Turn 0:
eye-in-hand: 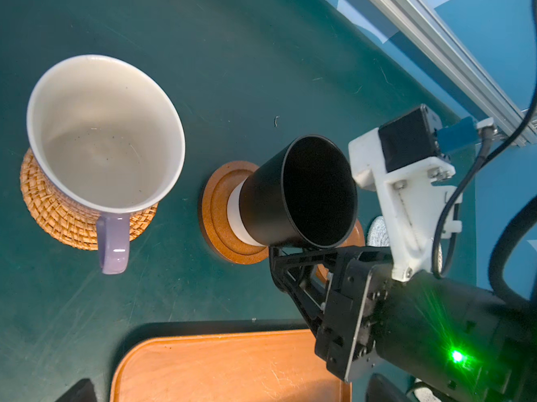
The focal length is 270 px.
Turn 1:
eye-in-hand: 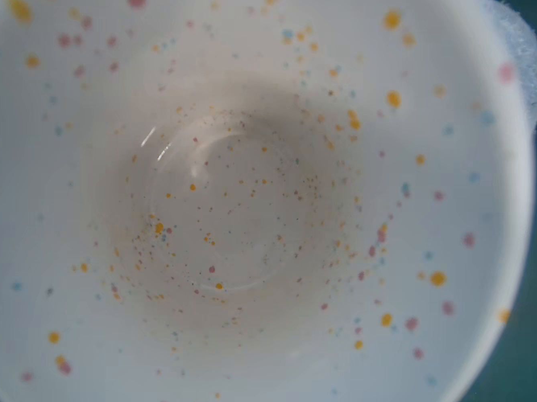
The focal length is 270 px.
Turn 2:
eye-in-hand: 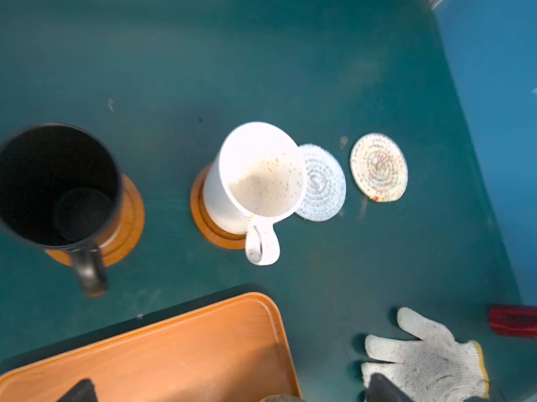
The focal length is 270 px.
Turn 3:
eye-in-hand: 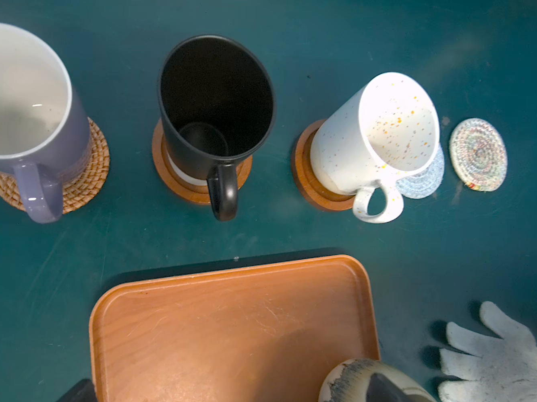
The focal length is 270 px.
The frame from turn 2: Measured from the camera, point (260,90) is 40.6 cm away.
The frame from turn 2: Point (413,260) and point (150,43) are 47.7 cm apart.
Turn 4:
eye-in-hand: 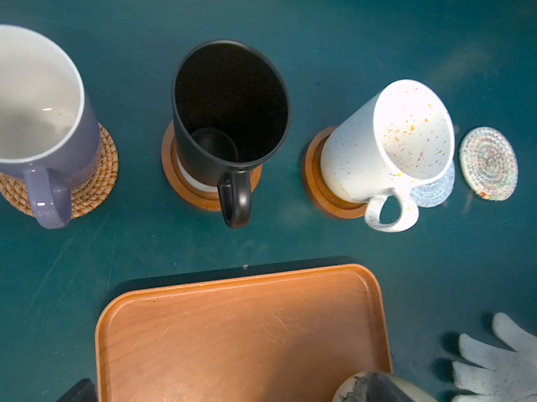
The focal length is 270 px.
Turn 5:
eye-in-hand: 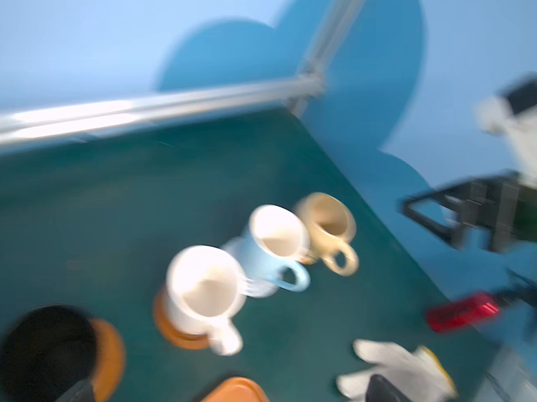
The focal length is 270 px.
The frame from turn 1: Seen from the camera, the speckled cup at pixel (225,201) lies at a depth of 12.7 cm.
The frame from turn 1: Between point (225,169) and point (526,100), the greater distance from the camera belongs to point (526,100).
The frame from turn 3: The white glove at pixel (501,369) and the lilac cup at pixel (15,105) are 63.8 cm apart.
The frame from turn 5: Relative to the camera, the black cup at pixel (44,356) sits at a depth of 26.0 cm.
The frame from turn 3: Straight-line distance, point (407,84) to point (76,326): 37.5 cm.
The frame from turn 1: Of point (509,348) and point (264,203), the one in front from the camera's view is point (264,203).
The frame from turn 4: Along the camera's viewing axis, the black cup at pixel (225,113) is 26.5 cm out.
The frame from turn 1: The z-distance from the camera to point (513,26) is 18.1 cm.
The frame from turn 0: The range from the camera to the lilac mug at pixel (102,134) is 21.4 cm.
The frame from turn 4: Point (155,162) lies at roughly 27.1 cm from the camera.
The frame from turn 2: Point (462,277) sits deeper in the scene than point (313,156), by 8.0 cm.
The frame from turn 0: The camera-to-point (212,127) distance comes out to 29.9 cm.
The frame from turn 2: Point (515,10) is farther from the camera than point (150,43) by 19.3 cm.
